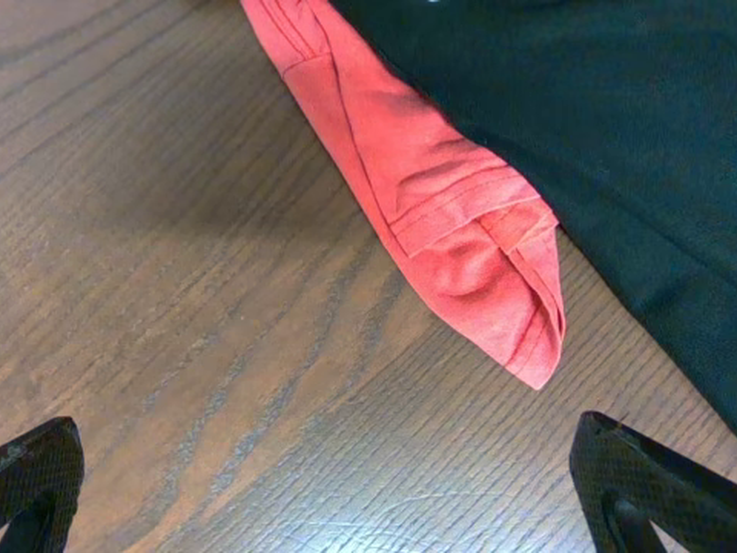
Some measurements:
[INFO] true distance the spot at pixel [556, 277] to the red cloth at [452, 200] (cm): 5.5
[INFO] the black garment at [634, 125] z-depth (cm): 23.6
[INFO] the spot at pixel [504, 383] camera distance (cm): 23.0
